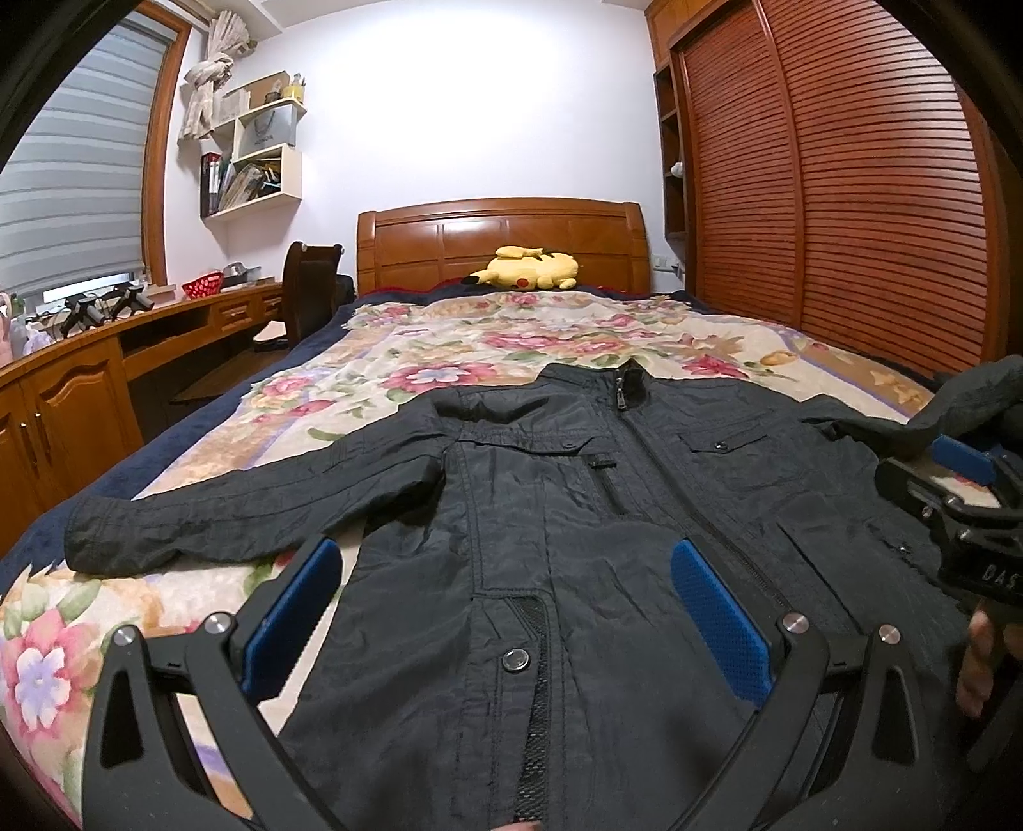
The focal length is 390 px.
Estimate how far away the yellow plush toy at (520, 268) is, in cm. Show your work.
Physical span ≈ 38.4 cm
Opposite edges: (488, 265), (577, 274)
Span in pixels = √((577 − 488)² + (274 − 265)²) = 89 px
Distance = focal length × physical span / span in pixels = 390 × 38.4 / 89 = 168.3 cm
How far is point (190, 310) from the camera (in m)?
1.050
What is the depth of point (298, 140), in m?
1.483
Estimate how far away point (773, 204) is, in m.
0.928
